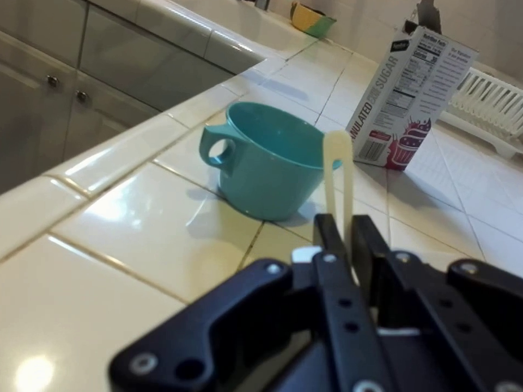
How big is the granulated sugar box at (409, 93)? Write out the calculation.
Actual span: about 16.4 cm
Endpoints: (370, 164), (442, 35)
Span in pixels = sqrt((442 - 370)^2 + (164 - 35)^2) = 148 px
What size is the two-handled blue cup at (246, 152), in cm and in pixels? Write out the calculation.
Actual span: about 9.2 cm
Endpoints: (203, 131), (316, 188)
Span in pixels = sqrt((316 - 203)^2 + (188 - 131)^2) = 127 px
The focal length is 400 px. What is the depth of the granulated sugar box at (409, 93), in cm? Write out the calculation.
Depth = focal length * actual span / span in pixels = 400 * 16.4 / 148 = 44.3 cm
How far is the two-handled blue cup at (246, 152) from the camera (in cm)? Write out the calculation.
Depth = focal length * actual span / span in pixels = 400 * 9.2 / 127 = 29.0 cm
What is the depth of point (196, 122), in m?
0.41
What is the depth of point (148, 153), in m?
0.32
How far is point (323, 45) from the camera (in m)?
1.19
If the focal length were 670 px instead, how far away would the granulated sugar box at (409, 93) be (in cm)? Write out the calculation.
Depth = focal length * actual span / span in pixels = 670 * 16.4 / 148 = 74.2 cm
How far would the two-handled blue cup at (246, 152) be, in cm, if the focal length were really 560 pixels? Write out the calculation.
Depth = focal length * actual span / span in pixels = 560 * 9.2 / 127 = 40.6 cm
